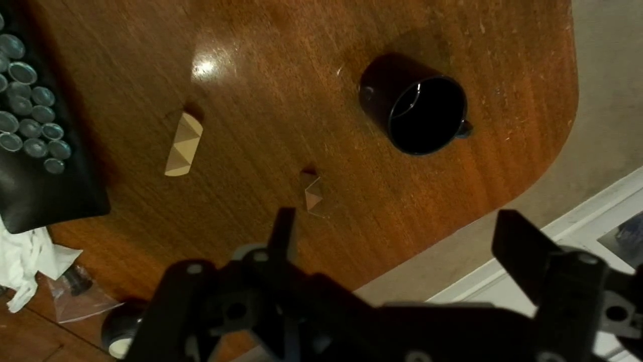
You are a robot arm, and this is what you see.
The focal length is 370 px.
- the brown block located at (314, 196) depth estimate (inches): 18.1
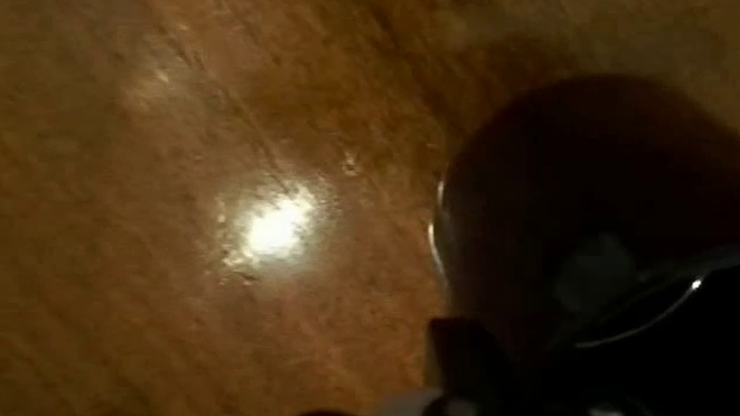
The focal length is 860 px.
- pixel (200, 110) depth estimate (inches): 11.1
